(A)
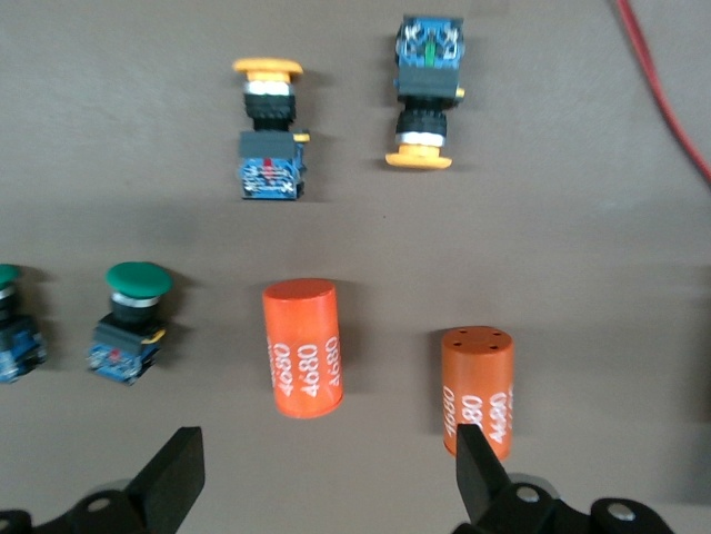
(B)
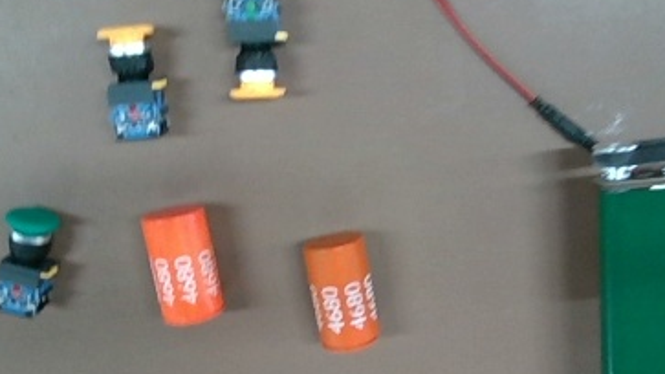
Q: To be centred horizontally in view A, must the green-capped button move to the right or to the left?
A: right
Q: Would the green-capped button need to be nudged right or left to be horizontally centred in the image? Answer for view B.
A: right
